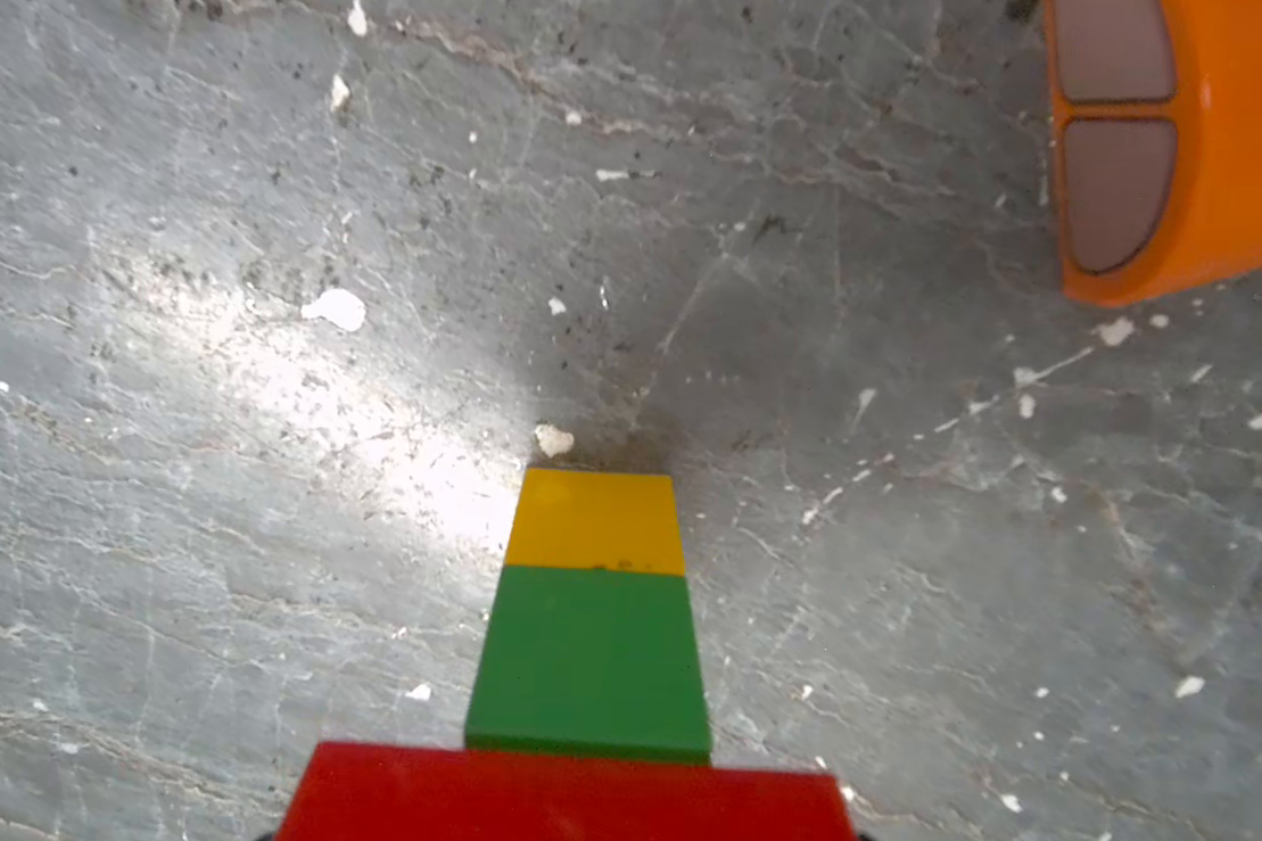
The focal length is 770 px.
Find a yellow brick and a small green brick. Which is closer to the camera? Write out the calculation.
Yellow brick: at (592, 516), depth ≈ 14.7 cm
Small green brick: at (592, 668), depth ≈ 11.1 cm
Depths: 11.1 < 14.7
Answer: small green brick
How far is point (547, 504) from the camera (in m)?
0.151
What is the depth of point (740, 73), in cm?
13.8
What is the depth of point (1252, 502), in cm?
16.0
